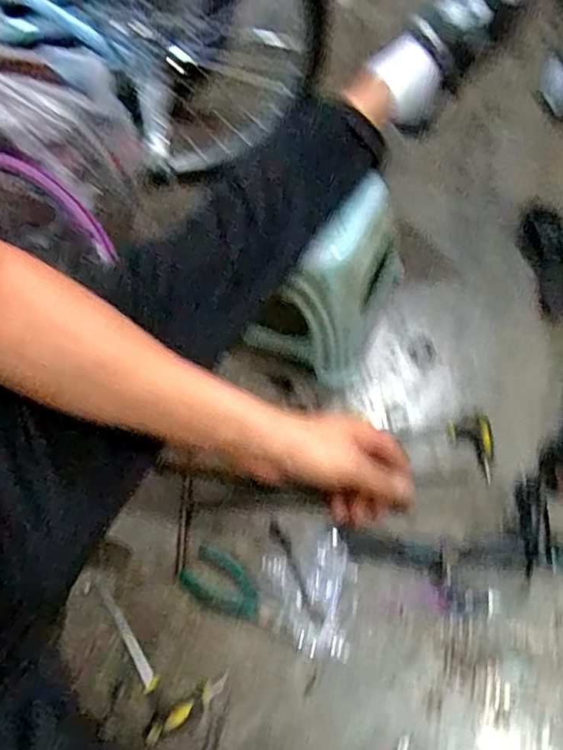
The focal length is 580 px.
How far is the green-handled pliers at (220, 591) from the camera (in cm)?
73.9
